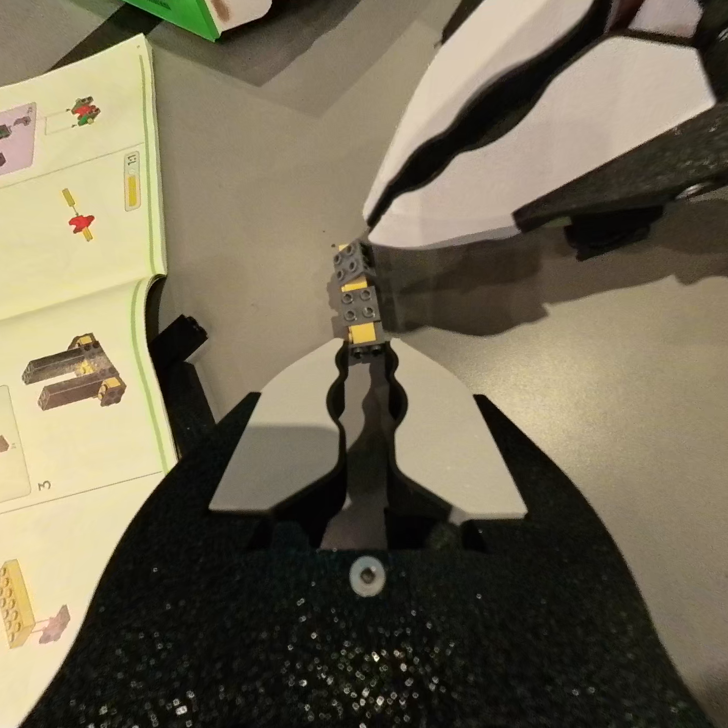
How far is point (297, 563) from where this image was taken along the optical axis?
51 millimetres

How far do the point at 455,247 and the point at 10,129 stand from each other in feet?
1.06

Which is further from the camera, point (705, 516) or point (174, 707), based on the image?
point (705, 516)

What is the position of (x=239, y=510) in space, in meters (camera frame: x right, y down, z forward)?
(-0.026, 0.030, 0.063)

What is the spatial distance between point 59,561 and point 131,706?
0.16 metres

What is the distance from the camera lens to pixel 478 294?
14.9 cm

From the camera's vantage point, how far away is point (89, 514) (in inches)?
5.56

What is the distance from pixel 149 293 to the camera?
172 mm

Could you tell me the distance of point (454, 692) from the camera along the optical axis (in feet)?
0.13

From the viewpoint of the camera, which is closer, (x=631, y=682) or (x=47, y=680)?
(x=631, y=682)

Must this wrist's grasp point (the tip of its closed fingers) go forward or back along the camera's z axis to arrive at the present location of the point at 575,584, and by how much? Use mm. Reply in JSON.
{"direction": "back", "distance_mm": 92}

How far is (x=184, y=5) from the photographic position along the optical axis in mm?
203

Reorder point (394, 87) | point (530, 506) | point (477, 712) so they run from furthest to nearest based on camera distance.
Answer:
1. point (394, 87)
2. point (530, 506)
3. point (477, 712)

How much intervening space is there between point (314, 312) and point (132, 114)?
0.655ft

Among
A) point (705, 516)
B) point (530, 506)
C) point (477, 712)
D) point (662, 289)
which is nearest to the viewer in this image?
point (477, 712)

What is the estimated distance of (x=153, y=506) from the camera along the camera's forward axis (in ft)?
0.21

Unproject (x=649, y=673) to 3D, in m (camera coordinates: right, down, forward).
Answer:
(0.040, 0.044, 0.043)

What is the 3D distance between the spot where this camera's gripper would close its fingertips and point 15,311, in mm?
204

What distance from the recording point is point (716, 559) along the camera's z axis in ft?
0.37

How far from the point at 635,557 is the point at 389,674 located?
0.420 ft

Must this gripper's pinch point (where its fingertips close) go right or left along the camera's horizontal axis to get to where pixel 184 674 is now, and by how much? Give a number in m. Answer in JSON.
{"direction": "left", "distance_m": 0.024}

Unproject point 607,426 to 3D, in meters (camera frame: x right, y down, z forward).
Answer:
(0.102, 0.026, 0.128)

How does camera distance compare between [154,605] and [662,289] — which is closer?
[154,605]

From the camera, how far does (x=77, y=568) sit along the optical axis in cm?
13.7

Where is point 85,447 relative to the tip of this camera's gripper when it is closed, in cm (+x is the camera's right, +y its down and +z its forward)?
(-13.3, 4.9, 0.1)

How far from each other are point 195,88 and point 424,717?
31.5 centimetres

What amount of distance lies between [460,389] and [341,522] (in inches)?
3.13
